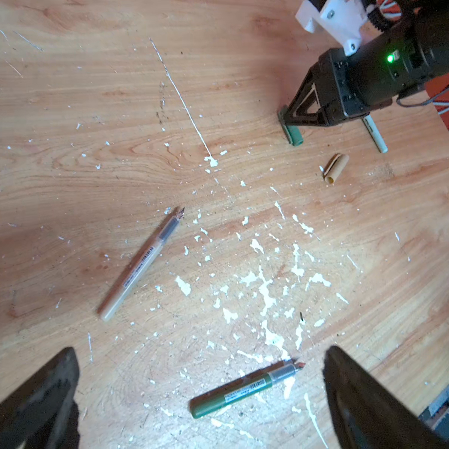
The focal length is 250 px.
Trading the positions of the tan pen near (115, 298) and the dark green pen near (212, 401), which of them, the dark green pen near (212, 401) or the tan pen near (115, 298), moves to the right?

the tan pen

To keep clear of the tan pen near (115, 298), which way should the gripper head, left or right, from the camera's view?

right

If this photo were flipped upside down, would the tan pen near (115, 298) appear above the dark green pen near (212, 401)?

no

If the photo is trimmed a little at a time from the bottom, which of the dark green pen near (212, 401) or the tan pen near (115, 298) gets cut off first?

the dark green pen

